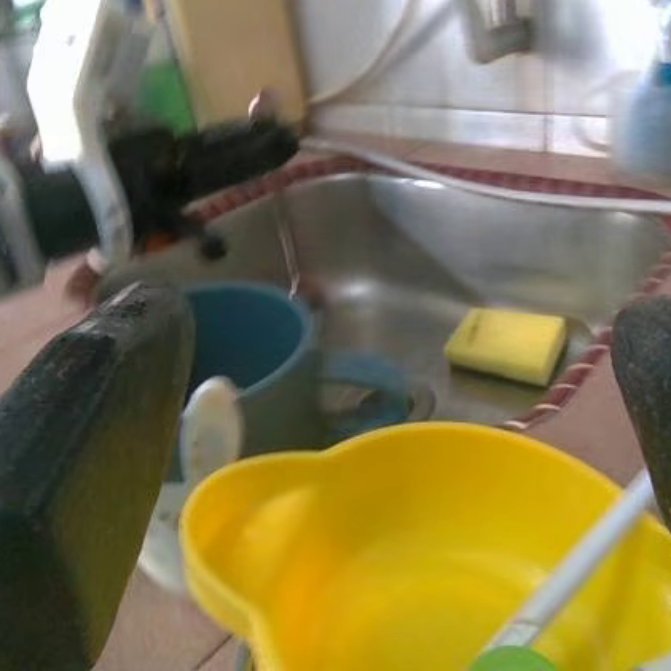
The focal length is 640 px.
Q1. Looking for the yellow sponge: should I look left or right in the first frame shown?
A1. Right.

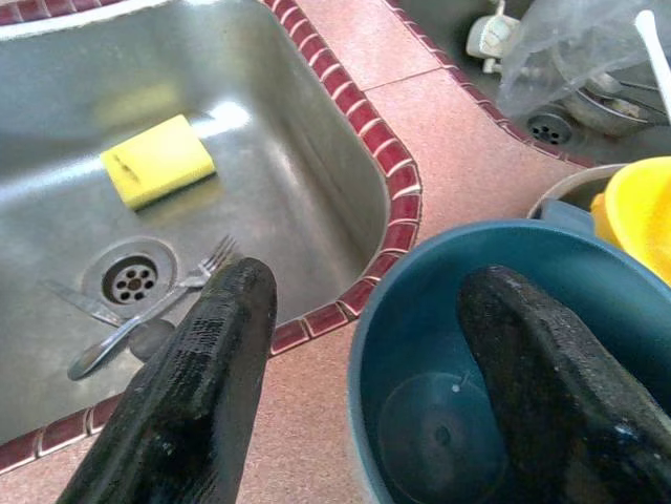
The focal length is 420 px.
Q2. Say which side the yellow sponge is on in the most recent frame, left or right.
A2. Left.

